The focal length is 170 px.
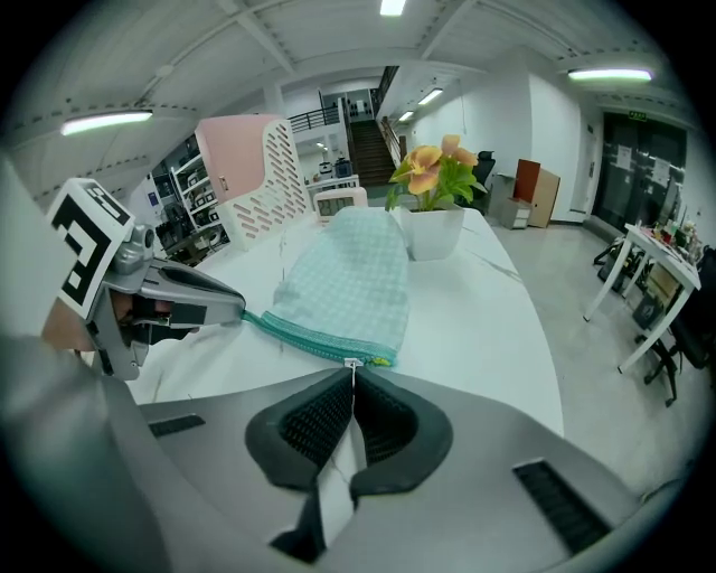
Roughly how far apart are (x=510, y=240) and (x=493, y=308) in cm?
230.4

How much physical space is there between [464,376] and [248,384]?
0.16 metres

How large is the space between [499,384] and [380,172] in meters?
4.91

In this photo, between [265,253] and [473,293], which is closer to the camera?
[473,293]

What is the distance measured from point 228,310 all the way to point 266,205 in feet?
1.13

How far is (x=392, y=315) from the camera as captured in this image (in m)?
0.14

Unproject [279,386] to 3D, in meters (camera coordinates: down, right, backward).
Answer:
(0.053, -0.040, -0.075)

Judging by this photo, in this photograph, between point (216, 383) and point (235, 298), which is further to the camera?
point (235, 298)

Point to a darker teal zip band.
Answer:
(320, 338)

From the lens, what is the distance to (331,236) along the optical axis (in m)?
0.21

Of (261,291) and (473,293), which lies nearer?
(473,293)

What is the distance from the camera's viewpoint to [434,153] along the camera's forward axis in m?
0.14

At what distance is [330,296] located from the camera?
158 millimetres

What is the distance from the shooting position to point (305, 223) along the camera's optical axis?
454 mm

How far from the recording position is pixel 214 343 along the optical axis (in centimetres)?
15.2

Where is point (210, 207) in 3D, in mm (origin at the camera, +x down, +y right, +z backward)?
(-1385, -2626, -2350)

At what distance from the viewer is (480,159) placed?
6.425 feet

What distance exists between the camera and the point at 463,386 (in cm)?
9.1
